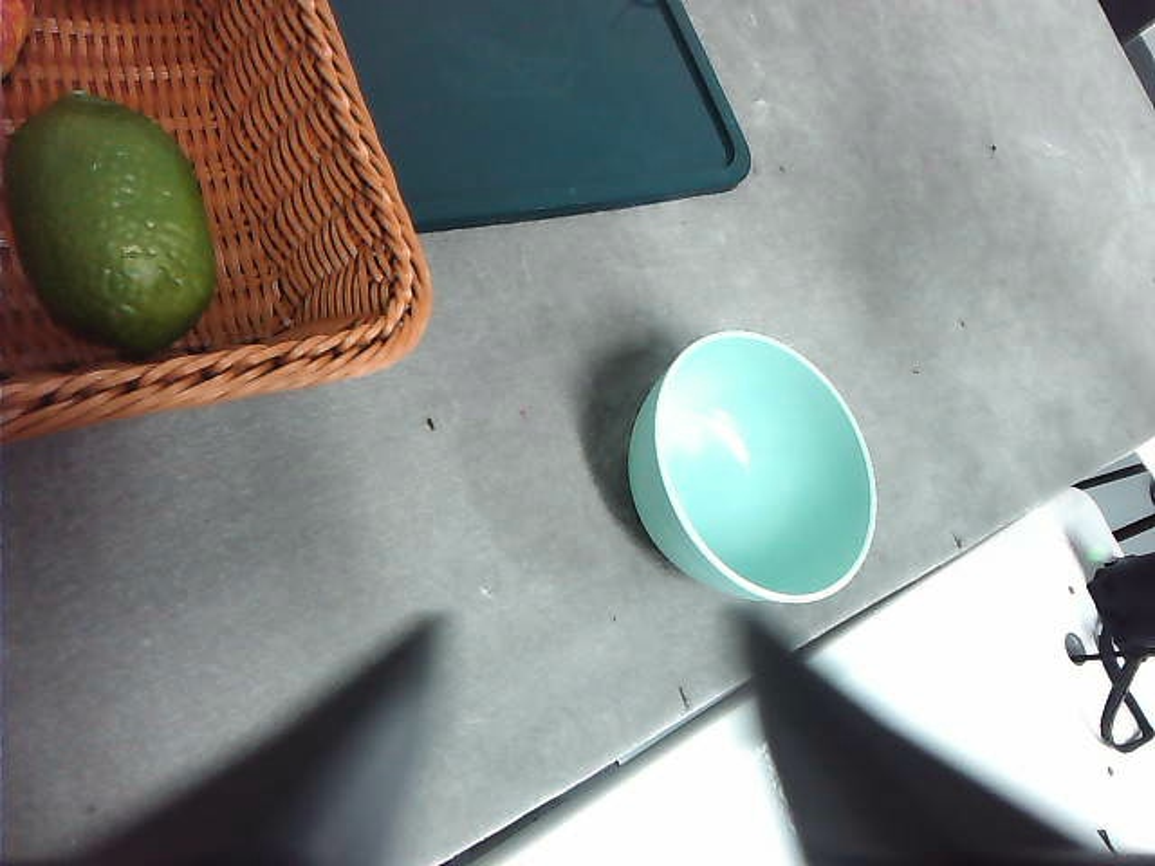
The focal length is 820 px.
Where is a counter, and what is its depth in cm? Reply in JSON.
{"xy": [452, 542], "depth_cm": 32.3}
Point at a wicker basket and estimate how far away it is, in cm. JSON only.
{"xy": [343, 217], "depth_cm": 29.7}
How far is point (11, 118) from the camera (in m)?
0.284
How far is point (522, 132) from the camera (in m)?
0.409
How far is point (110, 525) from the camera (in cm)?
26.7
